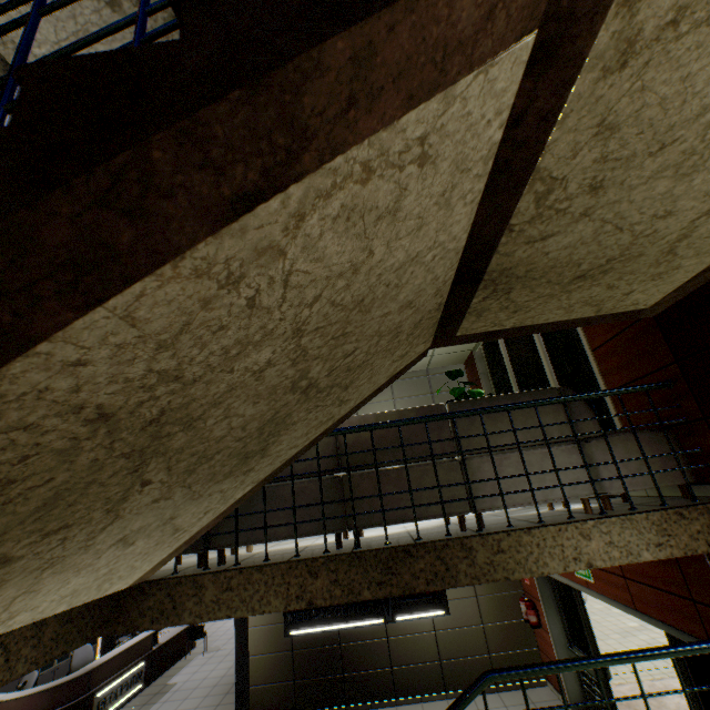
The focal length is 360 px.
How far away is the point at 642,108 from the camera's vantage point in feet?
4.26

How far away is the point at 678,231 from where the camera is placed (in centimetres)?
206

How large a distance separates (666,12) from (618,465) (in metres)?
3.12

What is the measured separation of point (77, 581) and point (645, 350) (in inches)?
184

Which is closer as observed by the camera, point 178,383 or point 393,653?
point 178,383

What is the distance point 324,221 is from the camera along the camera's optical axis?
39.4 inches

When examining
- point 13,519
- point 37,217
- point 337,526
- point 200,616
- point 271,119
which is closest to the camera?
point 37,217

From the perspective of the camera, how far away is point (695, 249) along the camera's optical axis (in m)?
2.26

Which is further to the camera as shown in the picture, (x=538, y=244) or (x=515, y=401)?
(x=515, y=401)

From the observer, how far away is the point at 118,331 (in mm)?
823

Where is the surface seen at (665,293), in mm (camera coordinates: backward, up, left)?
(-2828, 491, -2470)

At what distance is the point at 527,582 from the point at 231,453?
7.97m

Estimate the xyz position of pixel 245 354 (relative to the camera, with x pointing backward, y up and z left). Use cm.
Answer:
(-125, 0, 39)

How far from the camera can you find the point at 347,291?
1390 mm

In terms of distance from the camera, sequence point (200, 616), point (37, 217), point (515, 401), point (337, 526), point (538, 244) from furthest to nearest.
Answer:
point (515, 401), point (337, 526), point (200, 616), point (538, 244), point (37, 217)

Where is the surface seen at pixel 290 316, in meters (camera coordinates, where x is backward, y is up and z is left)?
(-1.26, 0.14, 0.23)

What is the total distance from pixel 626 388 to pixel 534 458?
1.06 metres

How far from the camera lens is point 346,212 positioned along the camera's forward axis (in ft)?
3.39

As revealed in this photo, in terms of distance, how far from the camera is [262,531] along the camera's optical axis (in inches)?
120

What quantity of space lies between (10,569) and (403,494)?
2489 mm

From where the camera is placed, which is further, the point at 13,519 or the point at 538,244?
the point at 538,244

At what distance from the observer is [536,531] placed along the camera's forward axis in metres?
2.61

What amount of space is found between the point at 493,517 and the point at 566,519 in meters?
1.01
